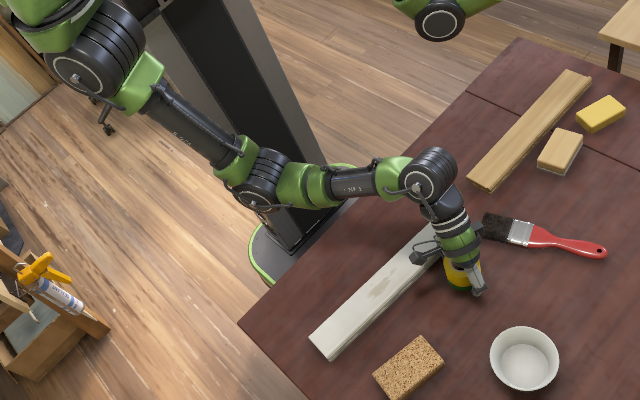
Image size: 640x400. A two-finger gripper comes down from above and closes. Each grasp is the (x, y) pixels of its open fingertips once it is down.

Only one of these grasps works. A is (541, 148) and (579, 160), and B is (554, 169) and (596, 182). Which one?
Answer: A

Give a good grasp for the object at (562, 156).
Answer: [[542, 146], [578, 164]]

